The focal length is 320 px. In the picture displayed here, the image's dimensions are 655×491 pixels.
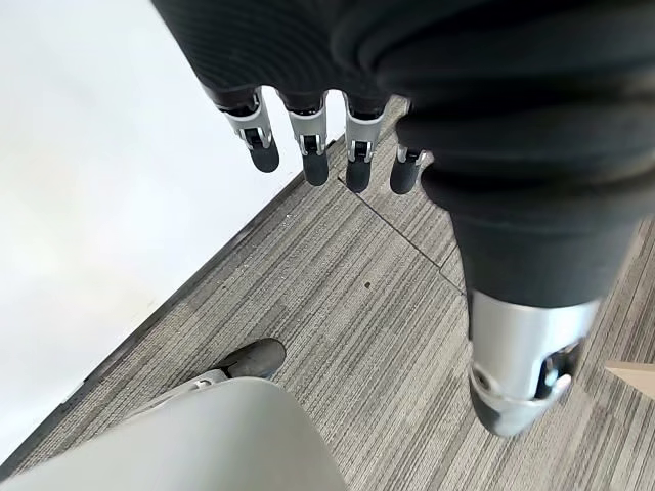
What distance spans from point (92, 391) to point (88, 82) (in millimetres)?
453

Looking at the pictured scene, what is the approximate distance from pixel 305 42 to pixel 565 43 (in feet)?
0.14

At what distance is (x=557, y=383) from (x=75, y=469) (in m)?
0.11

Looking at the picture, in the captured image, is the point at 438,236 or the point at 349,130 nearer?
the point at 349,130

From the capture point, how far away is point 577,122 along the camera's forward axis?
1.68 inches

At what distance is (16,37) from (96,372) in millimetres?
466

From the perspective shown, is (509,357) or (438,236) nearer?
(509,357)

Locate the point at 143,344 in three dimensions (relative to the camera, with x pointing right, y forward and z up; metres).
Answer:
(-0.283, 0.479, -0.119)

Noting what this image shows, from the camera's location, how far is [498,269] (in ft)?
0.20

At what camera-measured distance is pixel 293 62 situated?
0.07m

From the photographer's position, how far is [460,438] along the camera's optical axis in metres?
0.57

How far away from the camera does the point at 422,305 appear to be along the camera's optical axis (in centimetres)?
59.5

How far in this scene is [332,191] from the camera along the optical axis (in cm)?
59.8

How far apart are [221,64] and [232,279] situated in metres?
0.47

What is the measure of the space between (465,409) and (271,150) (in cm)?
59.1

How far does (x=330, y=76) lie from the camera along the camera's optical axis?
68 millimetres

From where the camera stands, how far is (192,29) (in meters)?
0.06

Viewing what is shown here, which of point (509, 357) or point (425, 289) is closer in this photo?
point (509, 357)

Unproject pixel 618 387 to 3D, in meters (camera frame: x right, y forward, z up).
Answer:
(0.612, 0.690, -0.265)

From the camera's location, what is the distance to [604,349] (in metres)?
0.70

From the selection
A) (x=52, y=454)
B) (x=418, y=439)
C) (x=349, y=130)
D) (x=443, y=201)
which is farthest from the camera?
(x=418, y=439)

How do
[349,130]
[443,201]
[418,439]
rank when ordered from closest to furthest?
[443,201]
[349,130]
[418,439]

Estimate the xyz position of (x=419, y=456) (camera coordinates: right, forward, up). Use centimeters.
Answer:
(14.2, 54.1, -32.4)
